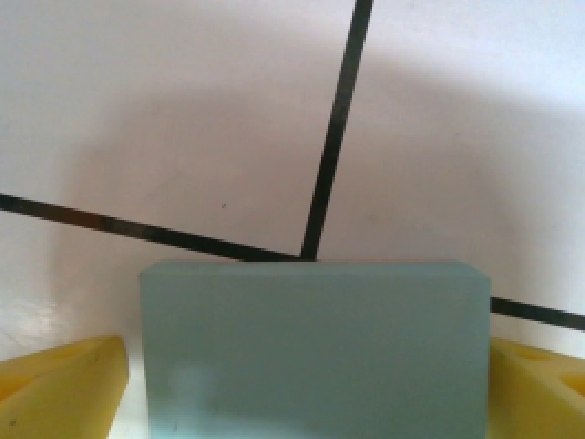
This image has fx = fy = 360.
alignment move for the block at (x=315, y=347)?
Right 4 mm / up 15 mm.
